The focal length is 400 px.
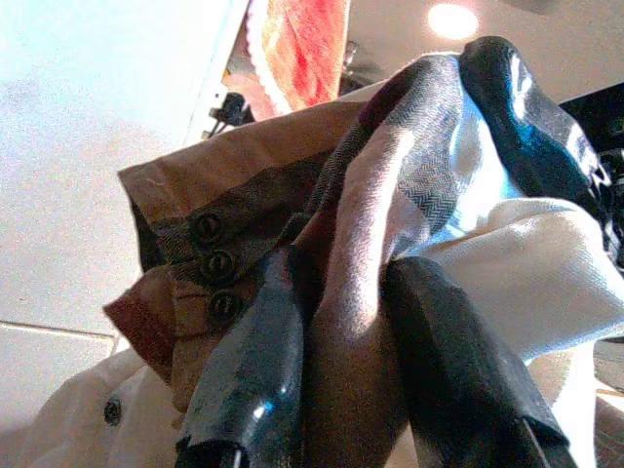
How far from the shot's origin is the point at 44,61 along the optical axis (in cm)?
22.6

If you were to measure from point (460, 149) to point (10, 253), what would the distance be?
0.907ft

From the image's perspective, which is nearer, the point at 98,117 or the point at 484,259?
the point at 484,259

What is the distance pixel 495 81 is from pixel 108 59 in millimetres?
228

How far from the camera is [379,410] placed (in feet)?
0.229

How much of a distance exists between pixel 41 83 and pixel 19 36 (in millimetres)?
24

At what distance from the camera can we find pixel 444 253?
3.93 inches

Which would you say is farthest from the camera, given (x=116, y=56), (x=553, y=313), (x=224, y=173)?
(x=116, y=56)

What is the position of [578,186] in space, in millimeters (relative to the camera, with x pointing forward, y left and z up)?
(130, -87, 15)

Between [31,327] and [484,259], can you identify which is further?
[31,327]

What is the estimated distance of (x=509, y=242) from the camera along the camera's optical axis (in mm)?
102

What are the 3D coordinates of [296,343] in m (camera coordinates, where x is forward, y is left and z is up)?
(0.064, 0.003, -0.018)

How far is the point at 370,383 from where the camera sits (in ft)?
0.230

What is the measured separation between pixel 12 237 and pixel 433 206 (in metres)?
0.267

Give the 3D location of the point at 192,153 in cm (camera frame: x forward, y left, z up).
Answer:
(12.3, 3.8, 2.5)

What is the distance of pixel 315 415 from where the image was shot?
69mm

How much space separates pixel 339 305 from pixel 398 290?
1.4cm

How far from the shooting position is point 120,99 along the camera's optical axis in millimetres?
252

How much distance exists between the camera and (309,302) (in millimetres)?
79

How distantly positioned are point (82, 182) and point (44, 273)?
0.069 metres

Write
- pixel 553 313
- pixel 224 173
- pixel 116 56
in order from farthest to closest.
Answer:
pixel 116 56 > pixel 224 173 > pixel 553 313

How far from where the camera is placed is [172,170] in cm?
12.0

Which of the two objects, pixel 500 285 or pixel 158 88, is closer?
pixel 500 285
